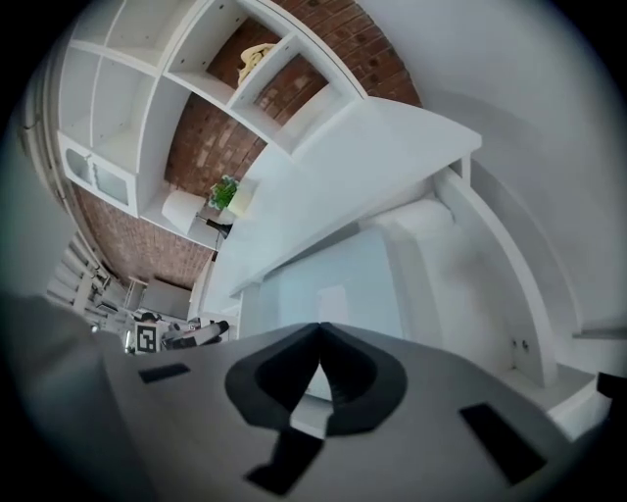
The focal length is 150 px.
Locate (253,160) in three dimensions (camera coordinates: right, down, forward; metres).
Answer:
(-0.354, -0.480, 0.671)

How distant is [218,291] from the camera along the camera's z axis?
481mm

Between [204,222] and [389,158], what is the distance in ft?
3.341

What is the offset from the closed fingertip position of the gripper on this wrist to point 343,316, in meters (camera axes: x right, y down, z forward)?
(0.039, 0.037, 0.088)

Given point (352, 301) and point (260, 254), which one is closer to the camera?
point (352, 301)

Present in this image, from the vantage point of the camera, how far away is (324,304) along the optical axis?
22.2 centimetres

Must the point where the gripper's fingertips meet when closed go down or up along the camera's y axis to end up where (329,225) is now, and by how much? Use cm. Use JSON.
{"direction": "up", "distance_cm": 8.5}

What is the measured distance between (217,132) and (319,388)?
985 mm

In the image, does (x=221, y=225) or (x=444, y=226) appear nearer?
(x=444, y=226)

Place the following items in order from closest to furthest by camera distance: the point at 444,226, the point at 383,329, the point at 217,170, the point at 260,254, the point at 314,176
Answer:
1. the point at 383,329
2. the point at 444,226
3. the point at 314,176
4. the point at 260,254
5. the point at 217,170

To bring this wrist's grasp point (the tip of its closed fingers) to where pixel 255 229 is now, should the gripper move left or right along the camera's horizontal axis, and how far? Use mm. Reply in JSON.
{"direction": "left", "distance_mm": 183}

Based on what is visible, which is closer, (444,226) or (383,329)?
(383,329)

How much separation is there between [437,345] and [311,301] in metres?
0.199

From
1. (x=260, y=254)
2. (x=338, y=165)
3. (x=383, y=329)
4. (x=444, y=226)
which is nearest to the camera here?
(x=383, y=329)

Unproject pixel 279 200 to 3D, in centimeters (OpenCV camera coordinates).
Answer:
(-10.3, -12.8, 35.6)

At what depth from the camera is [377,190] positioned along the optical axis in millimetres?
152

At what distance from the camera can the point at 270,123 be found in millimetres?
435

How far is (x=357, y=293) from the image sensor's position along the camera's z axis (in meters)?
0.193

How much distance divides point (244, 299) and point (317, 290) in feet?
0.980

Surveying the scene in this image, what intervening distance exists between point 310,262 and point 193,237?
0.817 metres

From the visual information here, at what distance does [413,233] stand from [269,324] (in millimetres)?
331

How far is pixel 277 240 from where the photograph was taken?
0.271m

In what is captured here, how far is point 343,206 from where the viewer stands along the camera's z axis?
181 millimetres

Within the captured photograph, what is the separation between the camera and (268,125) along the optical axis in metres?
0.407

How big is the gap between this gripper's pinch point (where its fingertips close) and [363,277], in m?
0.111

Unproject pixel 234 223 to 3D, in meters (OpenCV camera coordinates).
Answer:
(-0.461, -0.151, 0.725)

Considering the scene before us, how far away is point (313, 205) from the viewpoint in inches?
9.19
